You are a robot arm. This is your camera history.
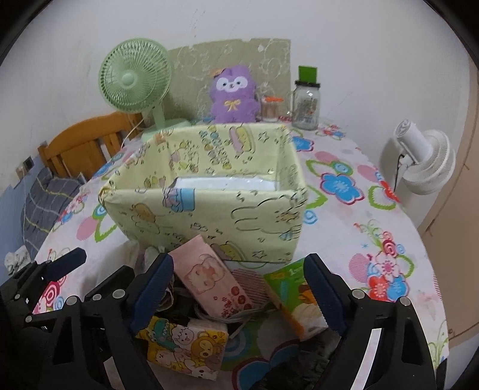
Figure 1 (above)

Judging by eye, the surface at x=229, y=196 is 131 millimetres from the camera.
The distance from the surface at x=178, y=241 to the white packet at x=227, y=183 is 131 millimetres.
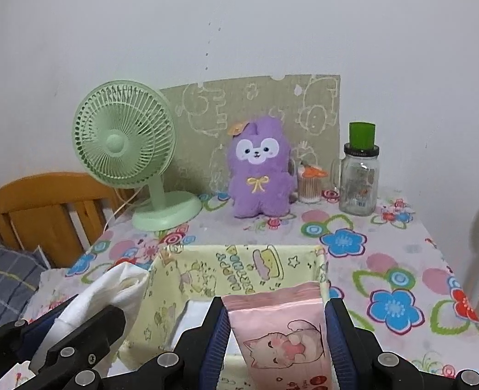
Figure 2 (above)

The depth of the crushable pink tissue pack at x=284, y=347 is 106 millimetres.
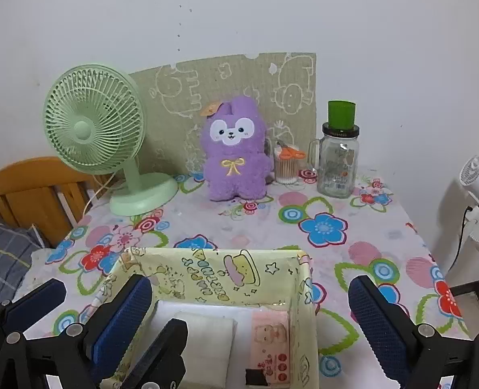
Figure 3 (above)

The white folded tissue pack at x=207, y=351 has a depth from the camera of 205 millimetres.
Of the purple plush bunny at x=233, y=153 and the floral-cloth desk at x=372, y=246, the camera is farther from the purple plush bunny.
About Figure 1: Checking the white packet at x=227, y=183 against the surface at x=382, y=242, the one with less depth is the surface at x=382, y=242.
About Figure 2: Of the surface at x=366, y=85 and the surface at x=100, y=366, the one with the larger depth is the surface at x=366, y=85.
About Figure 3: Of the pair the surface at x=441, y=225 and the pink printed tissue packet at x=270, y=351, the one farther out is the surface at x=441, y=225.
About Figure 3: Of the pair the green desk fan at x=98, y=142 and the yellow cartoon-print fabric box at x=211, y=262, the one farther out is the green desk fan.
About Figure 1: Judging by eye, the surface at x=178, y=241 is 179 millimetres from the camera.
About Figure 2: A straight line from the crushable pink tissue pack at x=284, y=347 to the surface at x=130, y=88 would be 479 millimetres long.
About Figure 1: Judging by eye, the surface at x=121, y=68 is 290 millimetres from the camera.
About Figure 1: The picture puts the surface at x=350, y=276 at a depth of 165 millimetres.
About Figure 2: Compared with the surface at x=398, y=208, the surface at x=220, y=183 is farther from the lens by 176 millimetres.
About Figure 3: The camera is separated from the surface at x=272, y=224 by 422 millimetres.
